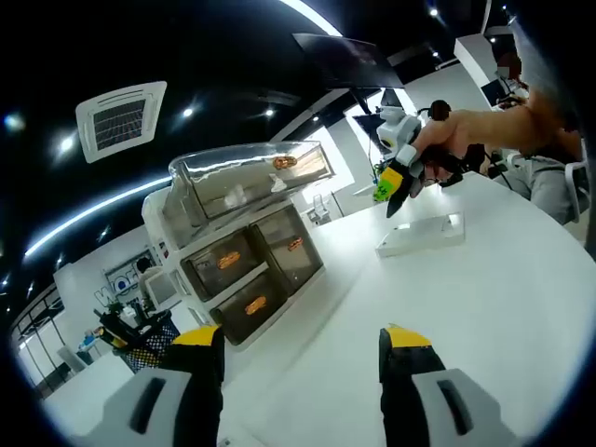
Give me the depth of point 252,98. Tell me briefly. Looking through the camera, point 252,98 is about 108.4 inches away.
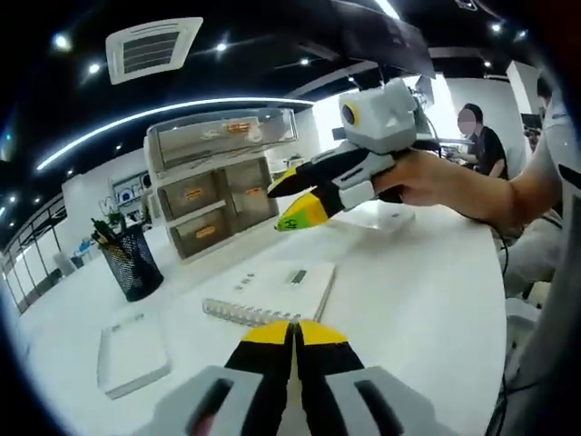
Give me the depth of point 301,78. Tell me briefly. Looking through the camera, point 301,78 is about 139.3 inches away.
